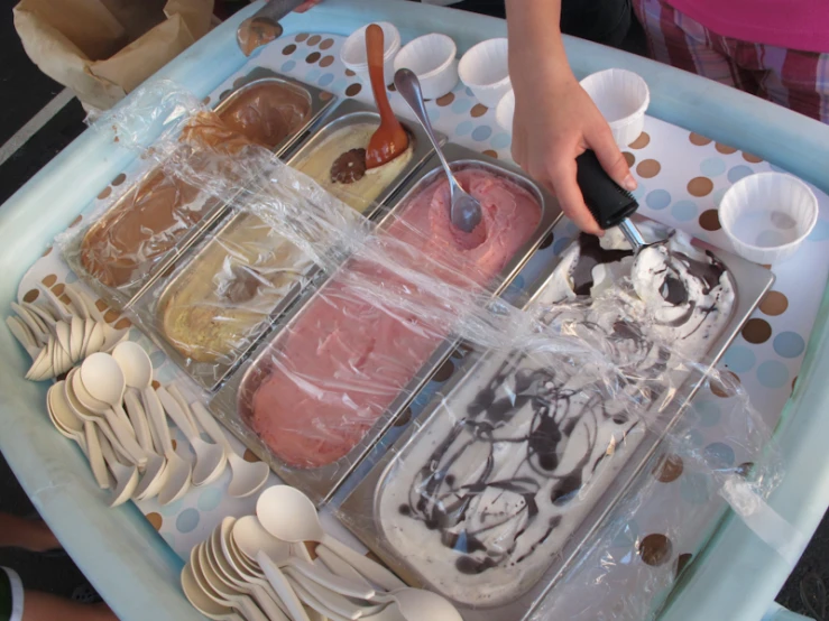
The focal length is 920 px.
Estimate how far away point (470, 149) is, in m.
0.793
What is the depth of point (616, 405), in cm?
64.2
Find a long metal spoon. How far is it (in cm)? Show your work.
Location: (457, 193)
Opposite edges: (401, 70), (473, 229)
Apparent span = sqrt((473 - 401)**2 + (229 - 70)**2) = 175 px
Actual span ~ 14.5 cm
Depth = focal length * actual span / apparent span = 920 * 14.5 / 175 = 76.2 cm
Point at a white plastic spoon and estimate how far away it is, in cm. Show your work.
Location: (309, 528)
Opposite edges: (260, 496), (403, 587)
Apparent span = sqrt((403 - 260)**2 + (587 - 496)**2) = 169 px
Actual span ~ 12.2 cm
Depth = focal length * actual span / apparent span = 920 * 12.2 / 169 = 66.4 cm
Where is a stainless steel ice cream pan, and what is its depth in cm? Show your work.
Location: (261, 357)
Opposite edges: (261, 457), (524, 175)
Apparent span = sqrt((524 - 261)**2 + (457 - 175)**2) = 386 px
Actual span ~ 30.5 cm
Depth = focal length * actual span / apparent span = 920 * 30.5 / 386 = 72.7 cm
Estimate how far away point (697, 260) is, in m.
0.665
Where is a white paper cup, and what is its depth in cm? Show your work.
Location: (767, 215)
Opposite edges: (725, 231), (816, 198)
Apparent span = sqrt((816 - 725)**2 + (231 - 198)**2) = 97 px
Actual span ~ 7.0 cm
Depth = focal length * actual span / apparent span = 920 * 7.0 / 97 = 66.4 cm
